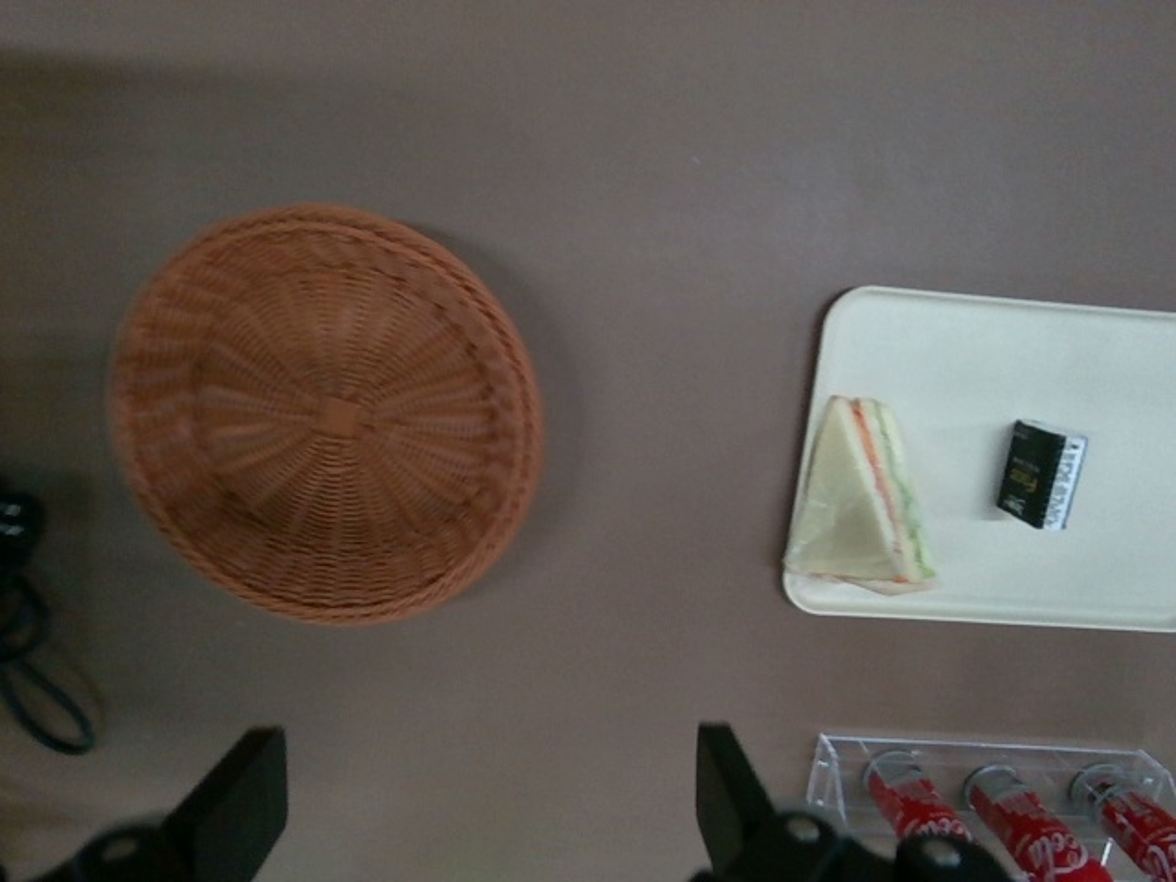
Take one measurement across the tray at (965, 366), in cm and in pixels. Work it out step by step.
Actual size: about 26.5 cm
Edge pixels: (979, 622), (996, 299)
Size in the image = sqrt((996 - 979)^2 + (622 - 299)^2) = 323 px
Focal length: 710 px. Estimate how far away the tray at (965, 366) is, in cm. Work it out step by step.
Distance = focal length * actual size / size in the image = 710 * 26.5 / 323 = 58.3 cm
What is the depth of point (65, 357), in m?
0.521
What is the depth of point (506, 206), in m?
0.510
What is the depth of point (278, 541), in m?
0.541
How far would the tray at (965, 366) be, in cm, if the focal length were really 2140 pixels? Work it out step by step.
Distance = focal length * actual size / size in the image = 2140 * 26.5 / 323 = 175.6 cm
